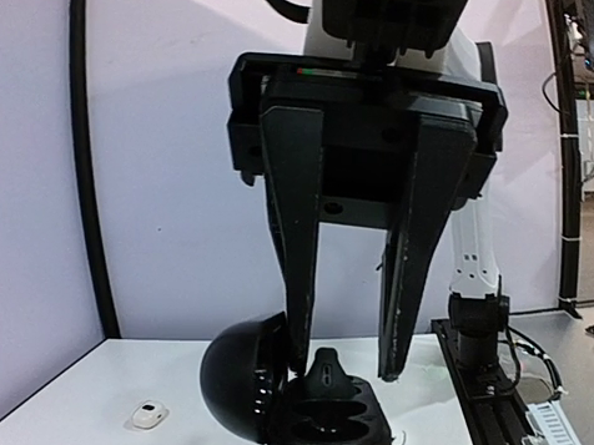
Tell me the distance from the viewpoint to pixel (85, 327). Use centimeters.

86.9 centimeters

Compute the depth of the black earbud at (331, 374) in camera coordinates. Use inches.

3.7 inches

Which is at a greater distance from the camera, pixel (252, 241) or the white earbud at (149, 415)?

Pixel (252, 241)

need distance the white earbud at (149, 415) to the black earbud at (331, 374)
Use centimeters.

54.7 centimeters

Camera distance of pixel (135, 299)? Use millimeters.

930 millimeters

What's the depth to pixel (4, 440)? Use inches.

19.0 inches

